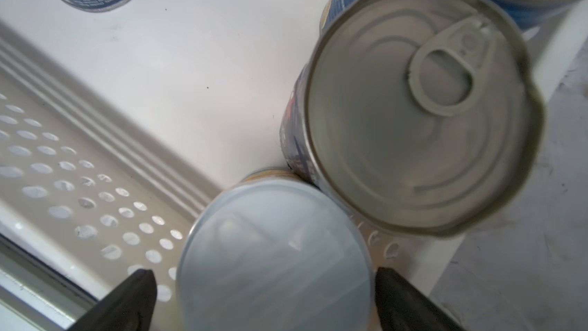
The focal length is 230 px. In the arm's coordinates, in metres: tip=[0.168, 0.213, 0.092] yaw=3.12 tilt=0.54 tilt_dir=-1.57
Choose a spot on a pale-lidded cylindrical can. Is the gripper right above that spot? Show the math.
Pale-lidded cylindrical can: pixel (273, 250)
Where the gripper would land: (268, 281)
Error right in the image ≈ 0.003 m
Error up in the image ≈ 0.014 m
Image right, in the arm's axes = (cos(yaw), sin(yaw)) = (cos(3.12), sin(3.12)) = (-1.000, 0.022)
Image up, in the arm's axes = (-sin(yaw), cos(yaw)) = (-0.022, -1.000)
Move = error right × image right + error up × image up = 0.003 × (-1.000, 0.022) + 0.014 × (-0.022, -1.000) = (-0.003, -0.014) m
New position = tip + move = (0.168, 0.213) + (-0.003, -0.014) = (0.165, 0.199) m
Distance to move = √((-0.003)² + (-0.014)²) = 0.014 m
Lined up (within 0.02 m)? 0.014 < 0.02, so yes
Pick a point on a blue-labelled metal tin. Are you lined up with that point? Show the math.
Blue-labelled metal tin: pixel (417, 109)
Where the gripper would land: (268, 281)
Error right in the image ≈ 0.047 m
Error up in the image ≈ 0.061 m
Image right, in the arm's axes = (cos(yaw), sin(yaw)) = (cos(3.12), sin(3.12)) = (-1.000, 0.022)
Image up, in the arm's axes = (-sin(yaw), cos(yaw)) = (-0.022, -1.000)
Move = error right × image right + error up × image up = 0.047 × (-1.000, 0.022) + 0.061 × (-0.022, -1.000) = (-0.048, -0.060) m
New position = tip + move = (0.168, 0.213) + (-0.048, -0.060) = (0.120, 0.153) m
Distance to move = √((-0.048)² + (-0.060)²) = 0.077 m
Lined up (within 0.02 m)? 0.077 ≥ 0.02, so no
